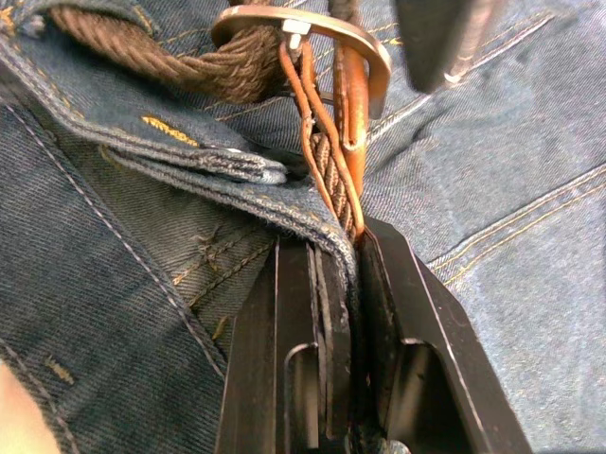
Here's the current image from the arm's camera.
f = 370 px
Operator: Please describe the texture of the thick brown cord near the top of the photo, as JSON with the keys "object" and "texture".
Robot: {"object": "thick brown cord", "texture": "braided"}
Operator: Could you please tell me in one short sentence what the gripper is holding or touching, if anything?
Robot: The gripper's dark jaws are closed around a folded edge of fabric.
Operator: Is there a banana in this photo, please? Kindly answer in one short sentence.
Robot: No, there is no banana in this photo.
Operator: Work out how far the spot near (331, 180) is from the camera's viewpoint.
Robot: 7.9 cm
